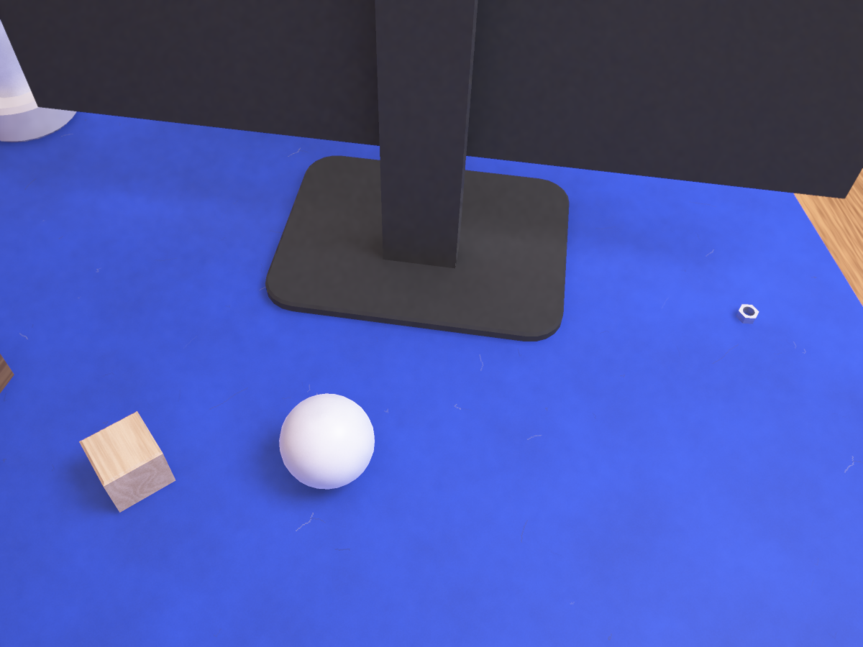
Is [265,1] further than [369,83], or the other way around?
[369,83]

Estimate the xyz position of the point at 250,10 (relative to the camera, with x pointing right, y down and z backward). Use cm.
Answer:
(-11.0, -19.1, -48.0)

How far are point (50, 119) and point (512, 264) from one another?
42.1 centimetres

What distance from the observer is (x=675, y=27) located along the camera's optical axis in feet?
1.475

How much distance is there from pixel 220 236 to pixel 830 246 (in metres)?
1.332

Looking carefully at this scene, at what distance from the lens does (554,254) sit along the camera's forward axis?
0.603 m

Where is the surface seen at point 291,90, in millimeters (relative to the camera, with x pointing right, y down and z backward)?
(-92, -154, -521)

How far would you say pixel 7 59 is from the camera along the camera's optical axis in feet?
2.117

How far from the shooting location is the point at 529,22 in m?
0.460

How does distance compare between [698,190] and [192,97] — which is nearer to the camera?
[192,97]

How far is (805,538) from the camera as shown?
473 mm

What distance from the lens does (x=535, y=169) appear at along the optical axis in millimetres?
681

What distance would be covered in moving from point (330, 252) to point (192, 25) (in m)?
0.184

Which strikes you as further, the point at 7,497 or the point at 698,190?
the point at 698,190

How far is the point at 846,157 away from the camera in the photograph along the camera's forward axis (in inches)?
19.64

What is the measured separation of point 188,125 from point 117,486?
0.373m

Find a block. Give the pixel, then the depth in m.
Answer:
(127, 461), 0.454 m

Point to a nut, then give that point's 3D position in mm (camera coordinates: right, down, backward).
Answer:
(749,310), at (234, -9, -582)

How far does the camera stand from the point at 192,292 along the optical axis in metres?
0.583
